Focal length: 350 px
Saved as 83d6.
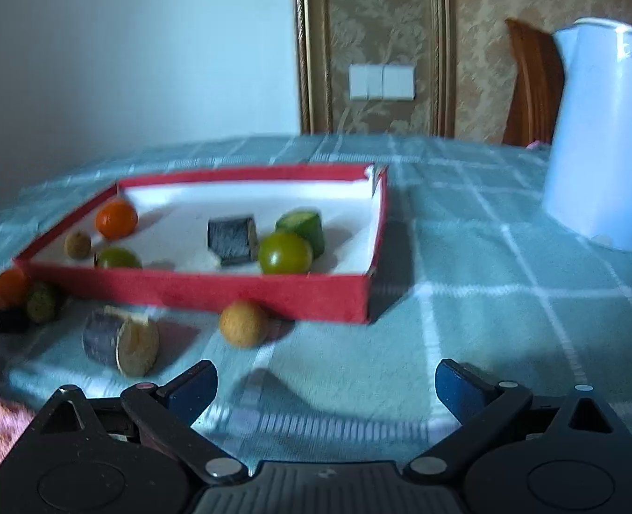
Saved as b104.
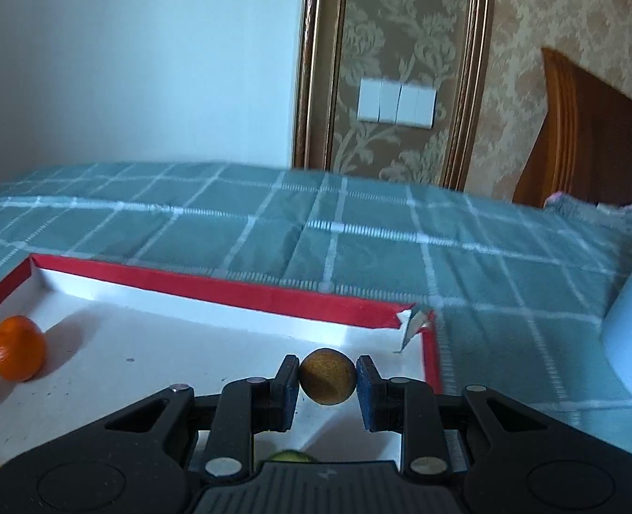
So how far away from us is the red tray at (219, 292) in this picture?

Roughly 216 millimetres from the viewpoint.

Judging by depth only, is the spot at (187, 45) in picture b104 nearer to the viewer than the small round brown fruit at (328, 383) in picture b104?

no

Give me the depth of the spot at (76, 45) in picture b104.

That's 567 millimetres.

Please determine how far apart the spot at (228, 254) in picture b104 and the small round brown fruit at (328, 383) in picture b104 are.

They're about 213 millimetres apart.

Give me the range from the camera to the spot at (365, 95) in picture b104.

The spot at (365, 95) in picture b104 sits about 666 millimetres away.

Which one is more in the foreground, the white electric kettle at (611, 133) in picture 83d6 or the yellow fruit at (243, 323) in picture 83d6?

The yellow fruit, it seems.

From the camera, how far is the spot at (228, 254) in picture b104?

Depth: 309 millimetres.

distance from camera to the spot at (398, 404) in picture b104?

The depth is 89 millimetres.

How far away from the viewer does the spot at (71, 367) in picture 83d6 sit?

169 millimetres from the camera.

